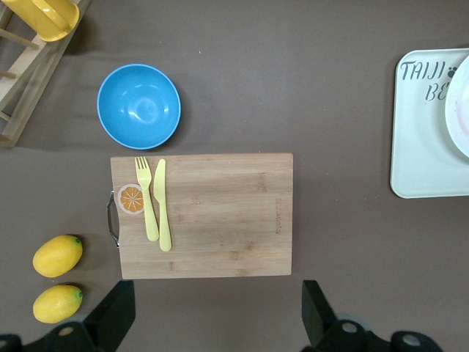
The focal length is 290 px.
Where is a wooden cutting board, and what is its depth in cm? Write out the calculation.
Pixel: (230, 204)
Opposite edges: (119, 217), (292, 214)
Size in pixels = sqrt((292 - 119)^2 + (217 - 214)^2) = 173 px
True size ≈ 32.5 cm
Distance from the camera = focal length * true size / size in pixels = 290 * 32.5 / 173 = 54.5 cm
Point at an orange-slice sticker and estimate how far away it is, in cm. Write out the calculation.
Pixel: (129, 196)
Opposite edges: (130, 183), (130, 214)
Size in pixels = 214 - 183 = 31 px
True size ≈ 5.8 cm
Distance from the camera = focal length * true size / size in pixels = 290 * 5.8 / 31 = 54.3 cm
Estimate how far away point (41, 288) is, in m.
0.566
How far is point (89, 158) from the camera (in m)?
0.523
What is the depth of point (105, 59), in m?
0.494
